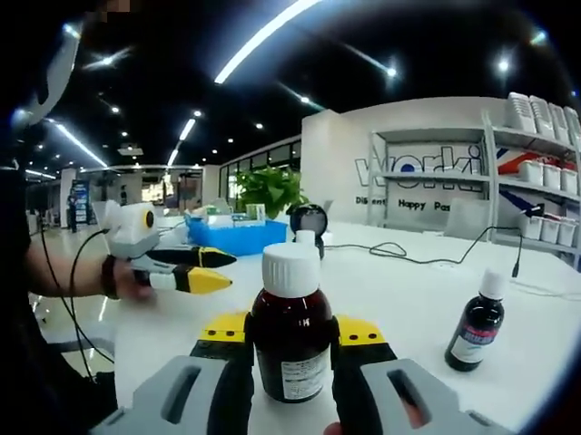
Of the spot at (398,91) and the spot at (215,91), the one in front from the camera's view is the spot at (398,91).
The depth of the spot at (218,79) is 192 cm.
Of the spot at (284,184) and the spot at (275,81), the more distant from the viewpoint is the spot at (275,81).
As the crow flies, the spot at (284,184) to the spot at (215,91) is 302 cm.
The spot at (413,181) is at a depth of 226 cm.
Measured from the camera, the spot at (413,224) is 230 cm away.
